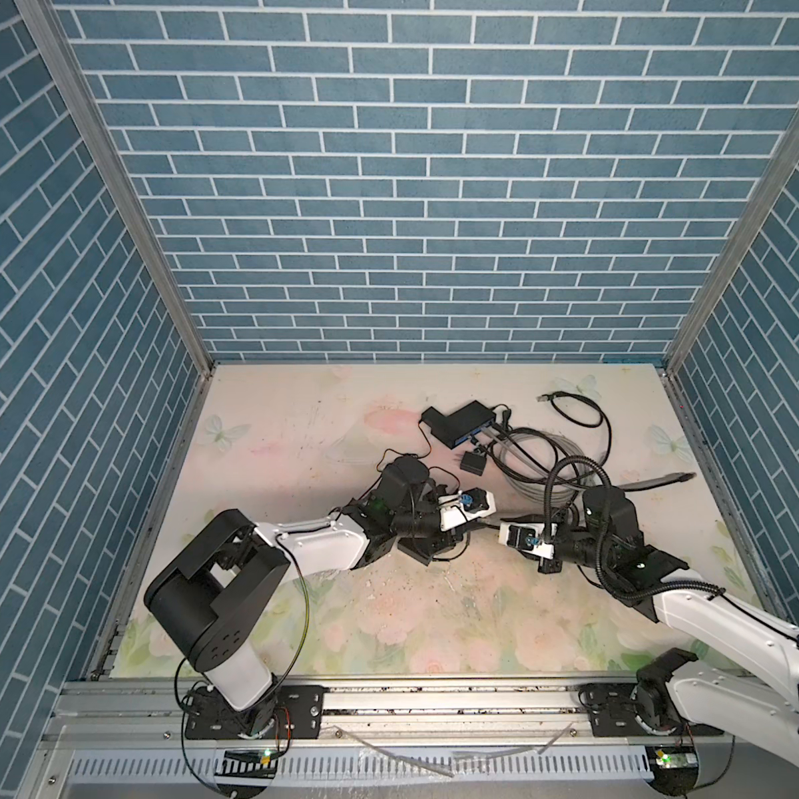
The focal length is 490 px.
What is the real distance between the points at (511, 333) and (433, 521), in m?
0.61
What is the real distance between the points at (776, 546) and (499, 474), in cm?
53.2
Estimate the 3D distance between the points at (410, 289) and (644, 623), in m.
0.80
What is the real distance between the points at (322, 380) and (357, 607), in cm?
56.5
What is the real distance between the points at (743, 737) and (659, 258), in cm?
86.8
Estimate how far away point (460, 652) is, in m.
0.81
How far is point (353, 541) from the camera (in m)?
0.63
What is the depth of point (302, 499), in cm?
102.6
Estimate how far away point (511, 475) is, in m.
1.00
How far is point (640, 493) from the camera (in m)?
0.99
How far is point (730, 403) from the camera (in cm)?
105.5
